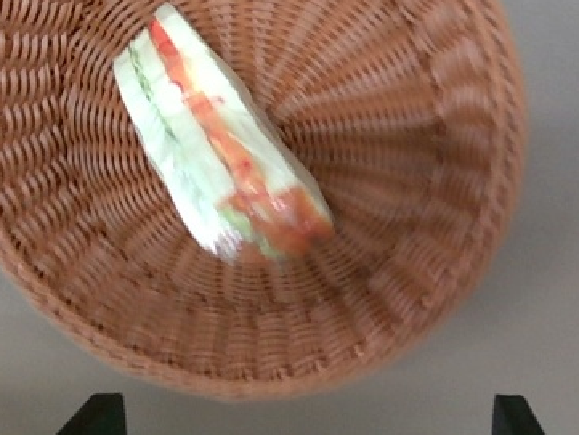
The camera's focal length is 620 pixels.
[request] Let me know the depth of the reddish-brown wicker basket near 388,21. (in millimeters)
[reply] The reddish-brown wicker basket near 388,21 appears at a camera distance of 333 mm.
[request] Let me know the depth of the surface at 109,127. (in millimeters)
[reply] The surface at 109,127 appears at a camera distance of 365 mm.
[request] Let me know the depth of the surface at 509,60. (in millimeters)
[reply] The surface at 509,60 appears at a camera distance of 291 mm.
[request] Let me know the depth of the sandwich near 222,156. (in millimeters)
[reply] The sandwich near 222,156 appears at a camera distance of 265 mm.
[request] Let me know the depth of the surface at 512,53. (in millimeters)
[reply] The surface at 512,53 appears at a camera distance of 290 mm.
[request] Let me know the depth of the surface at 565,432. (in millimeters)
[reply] The surface at 565,432 appears at a camera distance of 408 mm.
